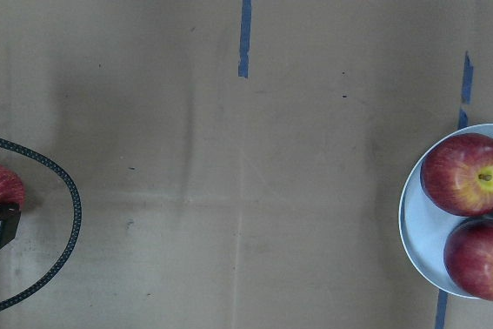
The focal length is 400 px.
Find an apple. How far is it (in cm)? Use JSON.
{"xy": [456, 173], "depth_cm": 36.4}
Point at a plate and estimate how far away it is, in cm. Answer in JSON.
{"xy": [426, 225], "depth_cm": 43.0}
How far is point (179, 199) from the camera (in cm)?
44.3
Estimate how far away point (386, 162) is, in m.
0.434
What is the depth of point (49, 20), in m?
0.425
